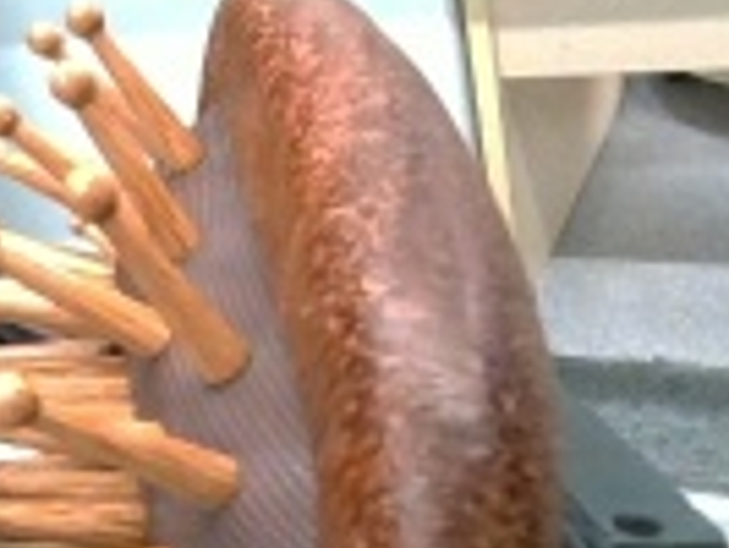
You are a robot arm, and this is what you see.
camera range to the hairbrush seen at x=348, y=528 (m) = 0.069
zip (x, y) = not in frame
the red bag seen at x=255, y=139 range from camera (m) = not visible
